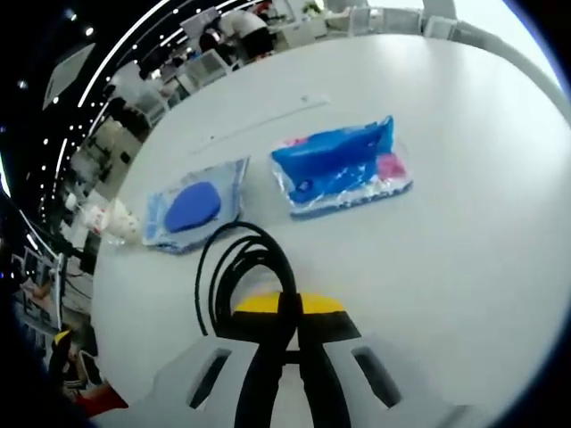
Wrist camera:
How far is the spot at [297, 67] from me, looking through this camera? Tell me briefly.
Somewhere near 42.3 centimetres.

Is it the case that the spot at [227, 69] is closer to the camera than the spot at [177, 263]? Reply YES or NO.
NO

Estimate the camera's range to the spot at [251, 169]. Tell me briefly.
Somewhere near 24.7 centimetres.

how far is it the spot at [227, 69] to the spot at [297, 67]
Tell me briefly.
Around 181.0 centimetres, point to point.

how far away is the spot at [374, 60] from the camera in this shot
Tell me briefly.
Approximately 33.4 centimetres.

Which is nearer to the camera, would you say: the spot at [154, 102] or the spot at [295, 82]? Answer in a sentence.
The spot at [295, 82] is the nearer one.

